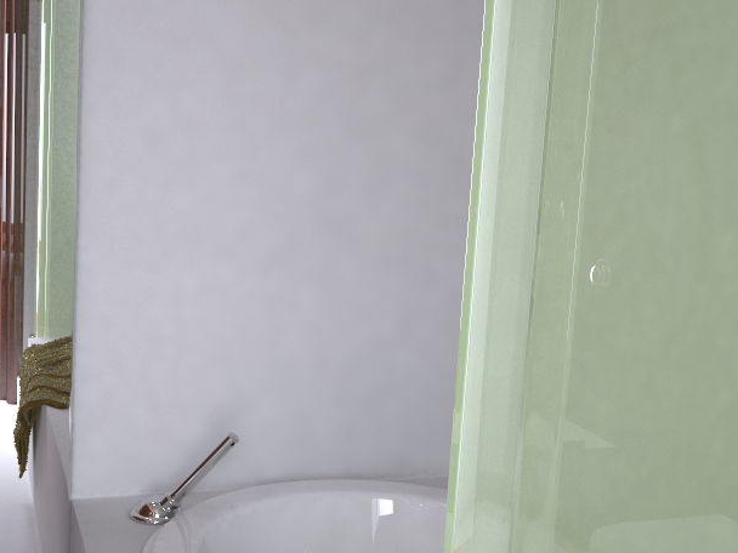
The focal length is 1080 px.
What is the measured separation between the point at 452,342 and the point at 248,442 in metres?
0.54

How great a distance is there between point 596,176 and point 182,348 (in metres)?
1.92

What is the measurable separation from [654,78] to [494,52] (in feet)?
0.34

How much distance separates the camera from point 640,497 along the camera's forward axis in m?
0.48

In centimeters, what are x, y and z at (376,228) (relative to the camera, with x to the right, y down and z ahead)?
(2, -11, 247)

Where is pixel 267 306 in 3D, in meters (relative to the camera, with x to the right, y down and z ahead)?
(-0.23, 0.07, 2.41)

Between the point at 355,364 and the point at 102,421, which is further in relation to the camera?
the point at 355,364

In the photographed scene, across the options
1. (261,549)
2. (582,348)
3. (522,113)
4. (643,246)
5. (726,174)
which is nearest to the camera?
(726,174)

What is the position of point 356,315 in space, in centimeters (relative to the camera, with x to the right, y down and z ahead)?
(-3, 9, 249)

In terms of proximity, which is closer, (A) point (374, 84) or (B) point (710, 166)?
(B) point (710, 166)

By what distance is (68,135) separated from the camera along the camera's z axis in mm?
2183

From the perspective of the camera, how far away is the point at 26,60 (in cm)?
213

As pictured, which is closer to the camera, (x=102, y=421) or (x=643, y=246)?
(x=643, y=246)

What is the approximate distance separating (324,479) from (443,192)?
72cm

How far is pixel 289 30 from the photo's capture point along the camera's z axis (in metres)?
2.33

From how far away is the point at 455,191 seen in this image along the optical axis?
253cm

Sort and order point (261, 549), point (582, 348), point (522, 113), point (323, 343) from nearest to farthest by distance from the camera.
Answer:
point (582, 348), point (522, 113), point (261, 549), point (323, 343)

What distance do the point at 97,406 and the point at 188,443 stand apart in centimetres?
22

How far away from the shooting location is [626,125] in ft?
1.62

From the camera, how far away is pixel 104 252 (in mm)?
2264

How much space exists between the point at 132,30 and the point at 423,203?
75 cm

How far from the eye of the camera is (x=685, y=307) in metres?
0.45

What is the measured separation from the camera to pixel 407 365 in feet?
8.37
